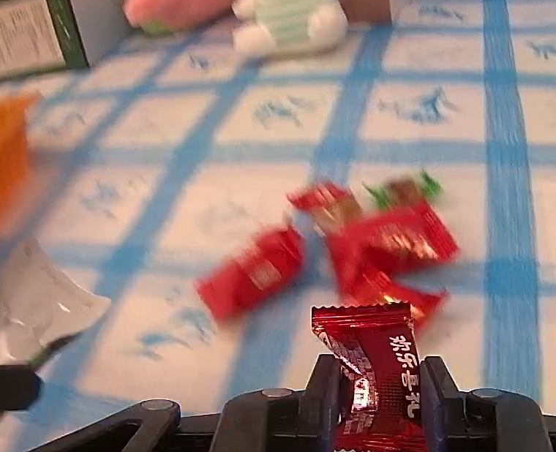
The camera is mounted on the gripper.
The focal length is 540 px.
<question>Quick one: depth of the point at (x=131, y=222)? Use centimetres. Number only.</question>
<answer>38.0</answer>
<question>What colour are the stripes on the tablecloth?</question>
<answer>Blue</answer>
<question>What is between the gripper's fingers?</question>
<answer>A shiny red packet</answer>
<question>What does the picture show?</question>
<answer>A gripper holds a wrapped item above a table with a checked cloth, where several more wrapped candies and other items lie.</answer>
